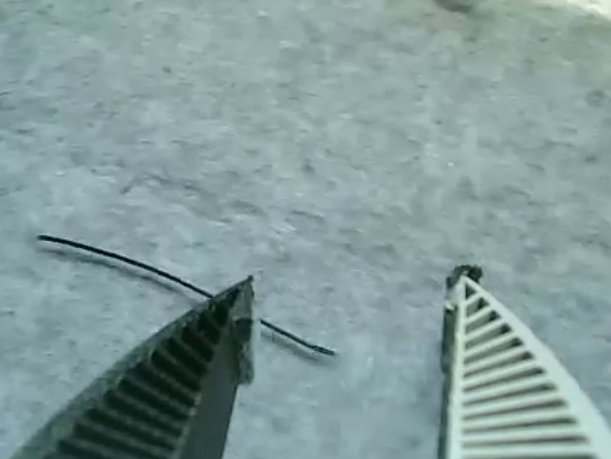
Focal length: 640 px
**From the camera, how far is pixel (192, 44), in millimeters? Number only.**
260

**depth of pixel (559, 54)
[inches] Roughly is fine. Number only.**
10

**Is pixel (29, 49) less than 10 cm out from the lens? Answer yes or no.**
no

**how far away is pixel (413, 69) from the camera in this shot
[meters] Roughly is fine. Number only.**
0.25

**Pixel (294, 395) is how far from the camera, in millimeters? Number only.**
205

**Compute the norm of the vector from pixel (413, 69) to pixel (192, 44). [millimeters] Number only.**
90

